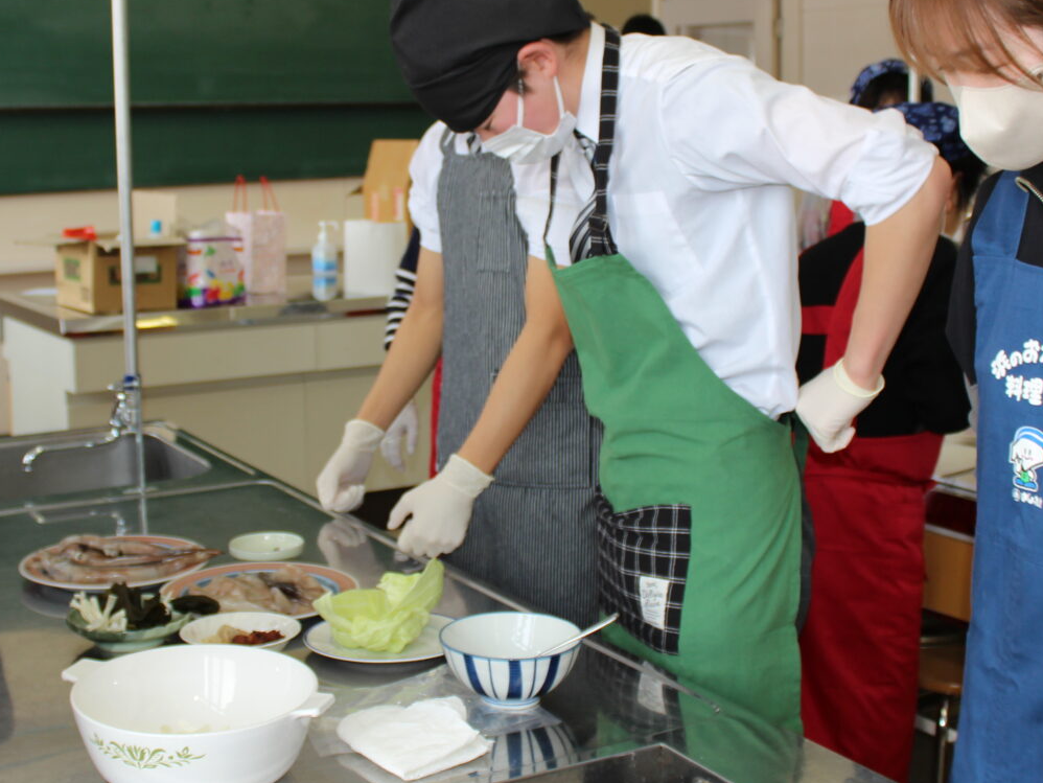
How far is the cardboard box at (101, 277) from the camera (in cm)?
418.8
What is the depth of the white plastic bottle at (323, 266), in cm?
458.6
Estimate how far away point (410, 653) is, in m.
1.529
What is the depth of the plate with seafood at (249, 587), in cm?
172.9
